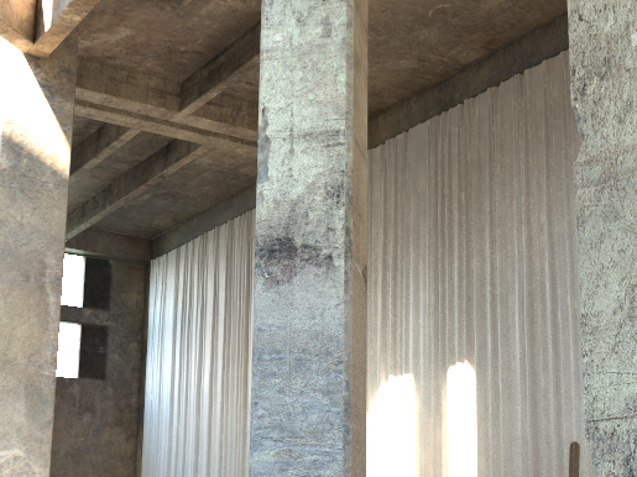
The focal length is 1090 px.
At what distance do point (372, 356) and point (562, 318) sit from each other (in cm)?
451

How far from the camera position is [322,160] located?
362 cm

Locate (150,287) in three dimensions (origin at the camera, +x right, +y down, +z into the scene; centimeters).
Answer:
(-423, 124, 2729)

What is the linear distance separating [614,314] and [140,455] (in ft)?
80.3

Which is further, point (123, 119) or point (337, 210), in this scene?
point (123, 119)

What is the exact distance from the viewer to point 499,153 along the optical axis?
54.8ft

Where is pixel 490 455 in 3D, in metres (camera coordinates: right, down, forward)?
(2.51, 3.17, 15.72)

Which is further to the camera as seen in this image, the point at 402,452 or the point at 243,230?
the point at 243,230

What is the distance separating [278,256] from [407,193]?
15135 millimetres

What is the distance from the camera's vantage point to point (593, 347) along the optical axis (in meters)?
3.29

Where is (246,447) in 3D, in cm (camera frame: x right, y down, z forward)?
(-146, 428, 2193)

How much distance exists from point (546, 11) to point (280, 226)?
13494 millimetres

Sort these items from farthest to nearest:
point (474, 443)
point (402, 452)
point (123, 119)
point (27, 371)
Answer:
point (123, 119)
point (402, 452)
point (474, 443)
point (27, 371)

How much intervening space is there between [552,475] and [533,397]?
1.13 meters

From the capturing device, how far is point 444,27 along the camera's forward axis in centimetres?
1673

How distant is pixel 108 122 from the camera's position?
2042 centimetres

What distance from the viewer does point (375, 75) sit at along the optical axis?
18.4m

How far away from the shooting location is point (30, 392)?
8.69m

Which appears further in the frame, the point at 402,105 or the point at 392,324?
the point at 402,105

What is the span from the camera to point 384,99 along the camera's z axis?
19329 millimetres

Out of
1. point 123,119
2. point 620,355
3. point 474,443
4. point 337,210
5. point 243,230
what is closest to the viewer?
point 620,355

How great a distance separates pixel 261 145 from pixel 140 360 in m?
24.4

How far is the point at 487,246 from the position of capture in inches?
653
